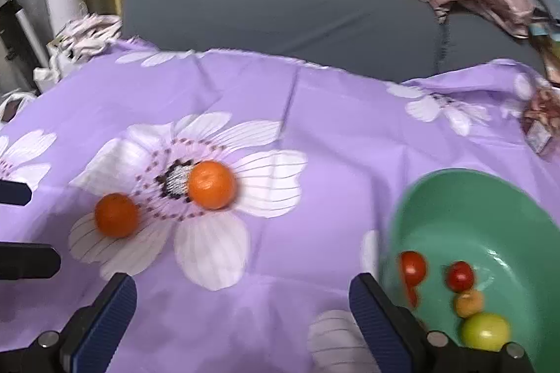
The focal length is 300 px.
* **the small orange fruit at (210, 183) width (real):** 4.5 cm
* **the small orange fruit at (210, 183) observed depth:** 26.6 cm
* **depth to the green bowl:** 23.0 cm
